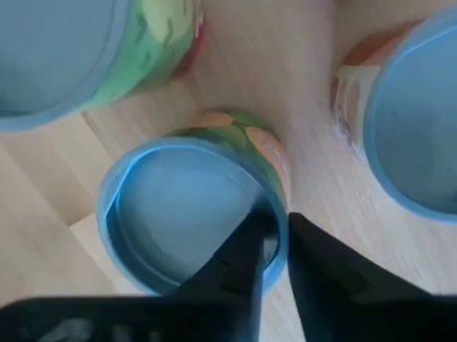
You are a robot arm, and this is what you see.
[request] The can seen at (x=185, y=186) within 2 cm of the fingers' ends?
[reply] No.
